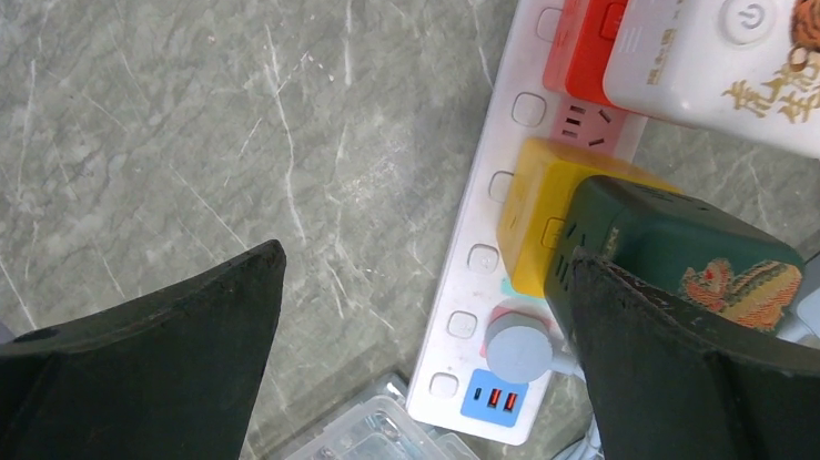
The white power strip seen at <477, 294> is located 12.8 cm from the end effector's fingertips.
